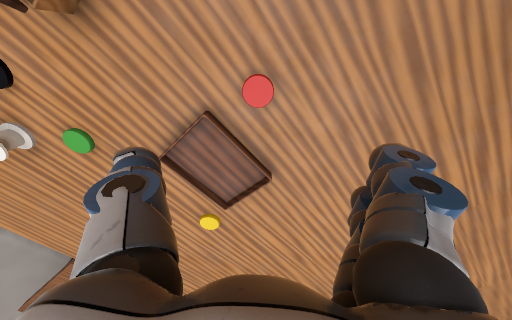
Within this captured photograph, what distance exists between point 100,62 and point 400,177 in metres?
0.376

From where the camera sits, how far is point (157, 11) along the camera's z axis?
0.771 ft

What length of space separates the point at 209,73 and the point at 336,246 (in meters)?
0.500

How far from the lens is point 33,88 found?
0.963 feet

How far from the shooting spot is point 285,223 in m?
0.444

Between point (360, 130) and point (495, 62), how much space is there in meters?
0.181

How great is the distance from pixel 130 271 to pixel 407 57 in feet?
1.167

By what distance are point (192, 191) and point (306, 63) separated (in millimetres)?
324

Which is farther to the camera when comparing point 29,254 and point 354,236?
point 29,254

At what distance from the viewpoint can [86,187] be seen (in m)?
0.405

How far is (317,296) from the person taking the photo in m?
0.036

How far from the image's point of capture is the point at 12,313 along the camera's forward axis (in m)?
1.590

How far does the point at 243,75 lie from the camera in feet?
0.891

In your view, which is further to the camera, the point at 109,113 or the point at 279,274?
the point at 279,274

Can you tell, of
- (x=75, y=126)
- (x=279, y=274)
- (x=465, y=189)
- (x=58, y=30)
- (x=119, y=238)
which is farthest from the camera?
(x=279, y=274)

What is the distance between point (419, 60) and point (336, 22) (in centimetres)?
12.9

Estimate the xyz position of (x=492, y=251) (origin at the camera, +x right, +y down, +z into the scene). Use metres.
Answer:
(0.605, 0.234, 0.472)

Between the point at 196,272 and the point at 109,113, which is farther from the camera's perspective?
the point at 196,272

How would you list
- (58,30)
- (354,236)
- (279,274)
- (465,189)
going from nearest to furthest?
(354,236) < (58,30) < (465,189) < (279,274)

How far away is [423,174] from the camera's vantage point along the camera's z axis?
0.236ft

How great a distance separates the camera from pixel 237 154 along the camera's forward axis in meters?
0.340

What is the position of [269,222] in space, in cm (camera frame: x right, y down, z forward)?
(3.3, 15.1, 44.4)

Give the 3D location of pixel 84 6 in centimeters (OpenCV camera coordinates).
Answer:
(-21.8, -19.6, 23.5)
